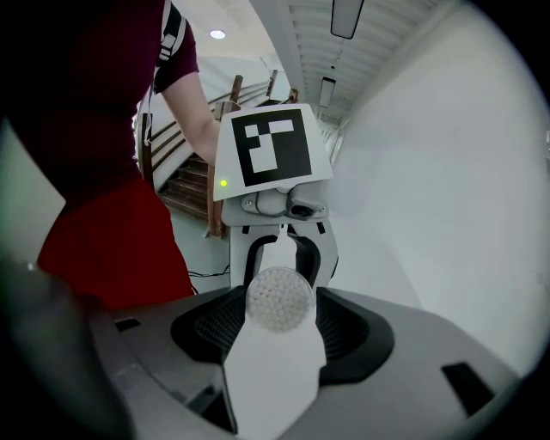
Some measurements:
Query: From the camera, how far is point <253, 254>? In millimeters, please.
Result: 128 mm
Query: I need to know which of point <368, 165> and point <383, 286> is farther from the camera.
Result: point <368, 165>
Query: Along the viewing direction, how far away is point <390, 249>? In millimeters, please.
Result: 502 mm
Query: Say the depth of point <185, 161>. In millimeters, please.
Result: 1795 mm
Query: How much distance separates the camera from point <234, 296>? In millimeters, please.
Result: 78 mm
Query: How far does the camera sit from point <336, 204>? In millimeters, please.
Result: 1669 mm
